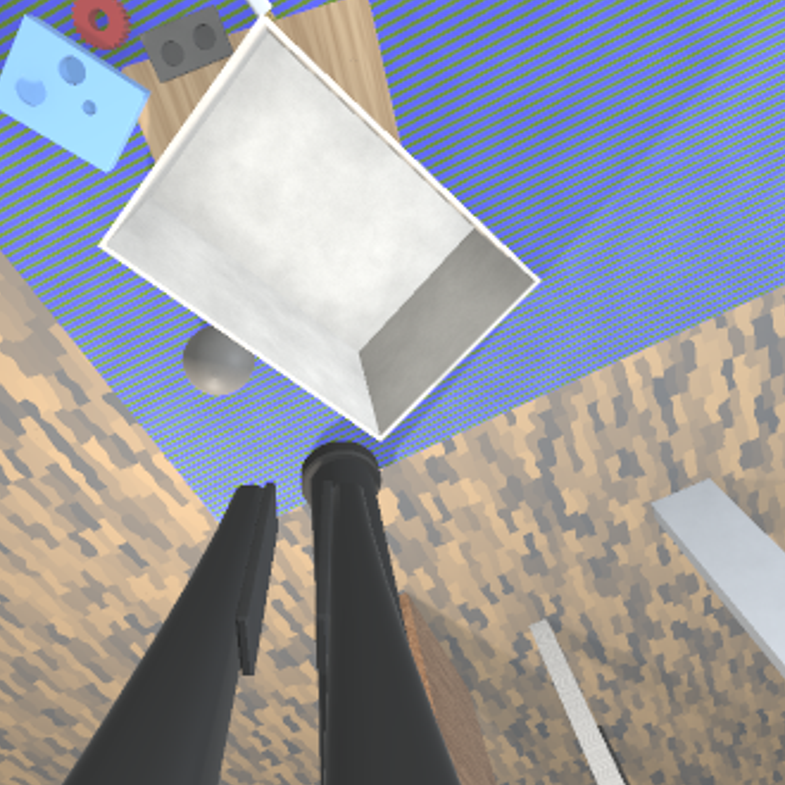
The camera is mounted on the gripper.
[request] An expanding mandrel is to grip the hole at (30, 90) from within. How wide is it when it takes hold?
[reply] 2.2 cm
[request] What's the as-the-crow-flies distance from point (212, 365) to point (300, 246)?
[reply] 13.6 cm
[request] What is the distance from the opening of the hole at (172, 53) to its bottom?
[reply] 1.4 cm
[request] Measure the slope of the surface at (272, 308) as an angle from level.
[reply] 90 deg
